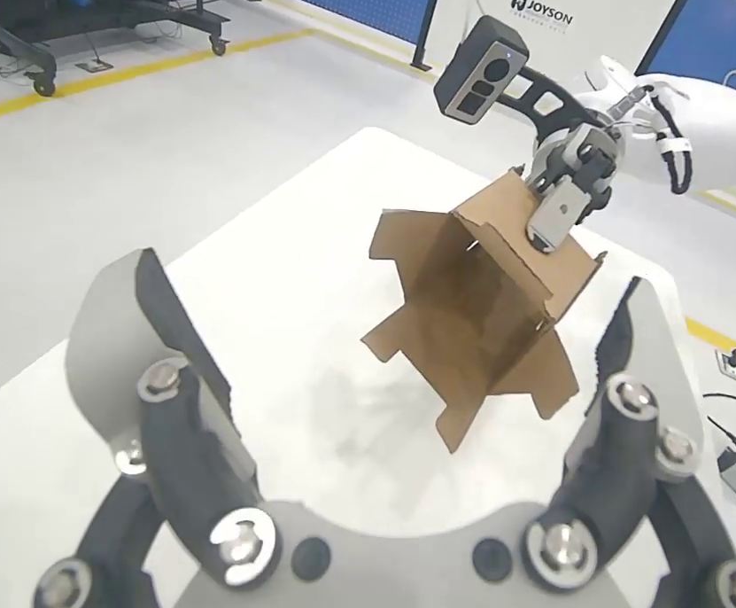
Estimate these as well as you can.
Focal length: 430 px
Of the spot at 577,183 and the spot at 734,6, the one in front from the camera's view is the spot at 577,183.
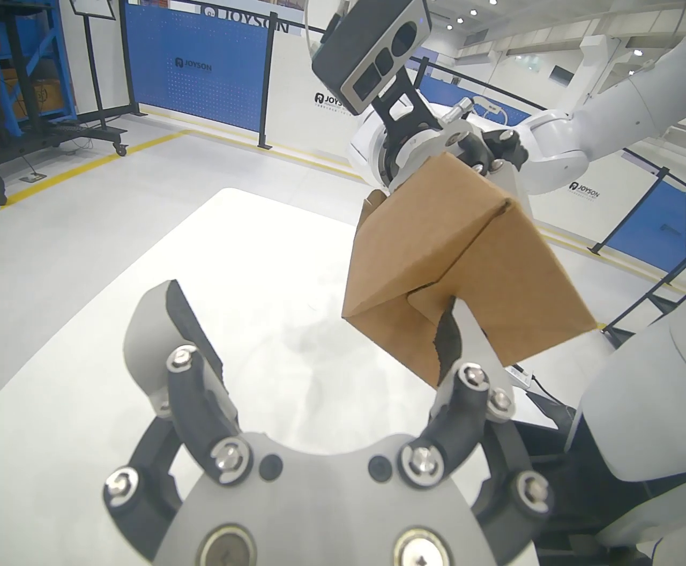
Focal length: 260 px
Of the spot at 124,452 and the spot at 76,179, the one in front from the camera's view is the spot at 124,452.
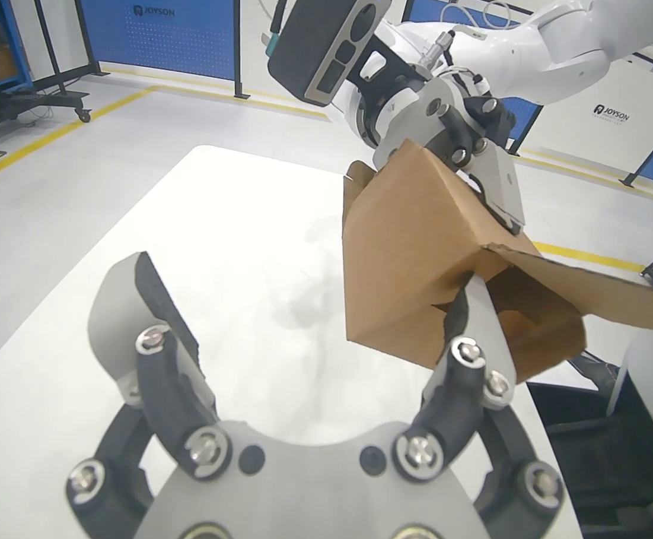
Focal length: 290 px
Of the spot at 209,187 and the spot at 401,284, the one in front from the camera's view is the spot at 401,284.
